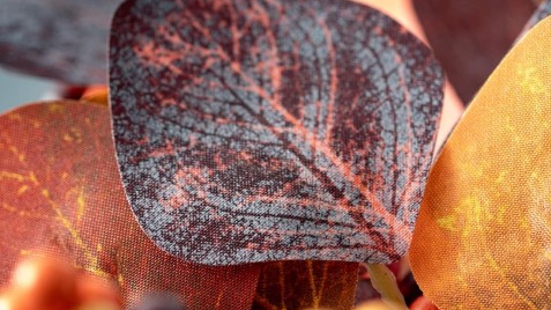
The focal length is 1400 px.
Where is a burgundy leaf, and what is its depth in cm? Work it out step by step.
Location: (270, 123)
Opposite edges: (111, 69), (425, 174)
Apparent span = sqrt((425 - 111)**2 + (174 - 69)**2) = 331 px
True span ~ 6.2 cm
Depth = focal length * true span / apparent span = 1400 * 6.2 / 331 = 26.2 cm
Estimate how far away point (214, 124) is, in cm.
26.1
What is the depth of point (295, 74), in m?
0.271
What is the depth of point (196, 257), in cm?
24.9
